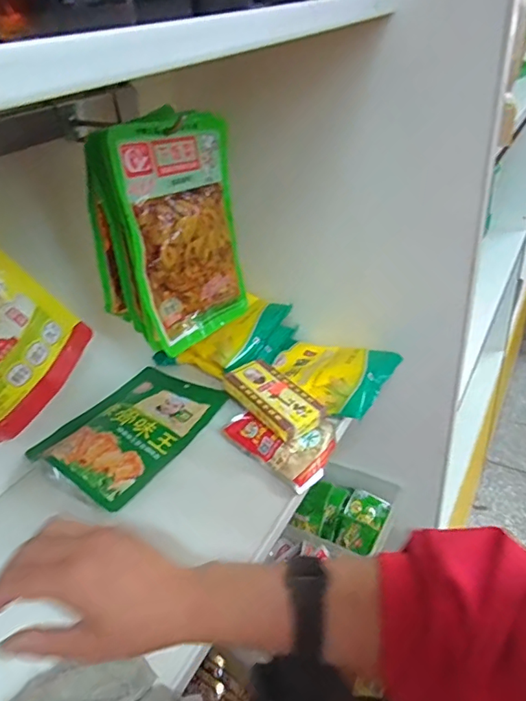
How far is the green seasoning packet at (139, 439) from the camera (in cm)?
60.4
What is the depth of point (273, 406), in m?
0.566
